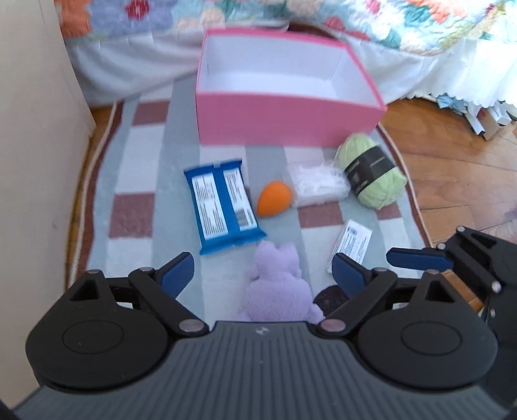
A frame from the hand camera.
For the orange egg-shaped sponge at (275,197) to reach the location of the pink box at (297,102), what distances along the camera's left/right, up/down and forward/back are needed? 1.2 inches right, then 5.0 inches up, then 0.0 inches back
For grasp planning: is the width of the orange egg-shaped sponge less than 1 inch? no
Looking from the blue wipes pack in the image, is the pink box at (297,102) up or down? up
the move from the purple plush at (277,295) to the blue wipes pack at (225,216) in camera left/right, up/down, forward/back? 2.4 inches left, then 3.3 inches up, then 1.7 inches forward
